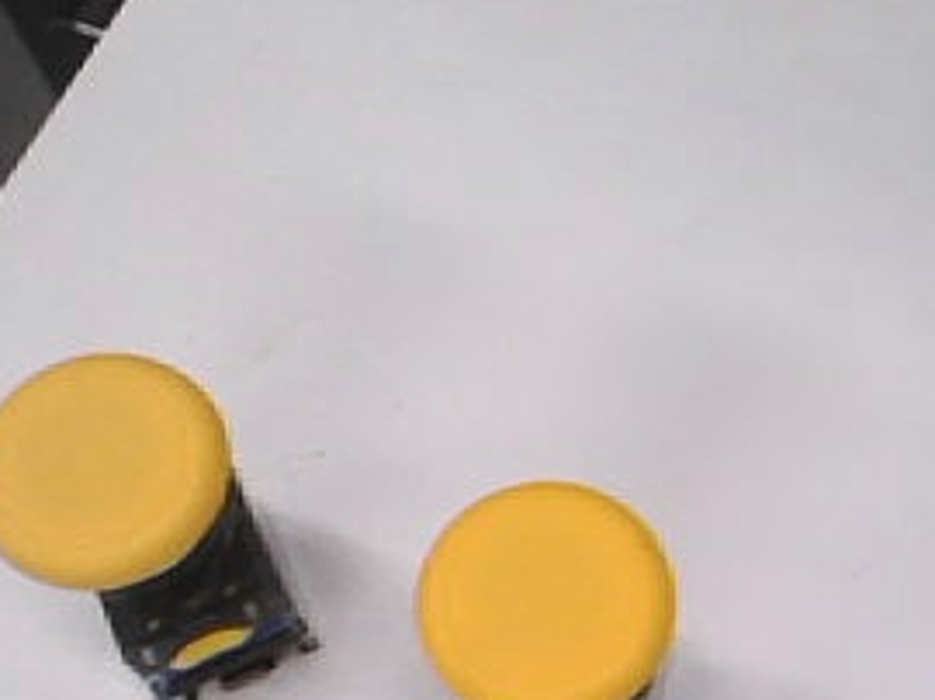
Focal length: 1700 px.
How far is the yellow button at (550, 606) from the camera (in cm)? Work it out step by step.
Physical span: about 3.6 cm
Edges: (420, 606), (673, 606)
Apparent span = 673 - 420 = 253 px
Distance from the camera = focal length * physical span / apparent span = 1700 * 3.6 / 253 = 24.2 cm
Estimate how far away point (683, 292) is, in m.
0.356
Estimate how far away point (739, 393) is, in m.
0.348
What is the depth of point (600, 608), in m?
0.243
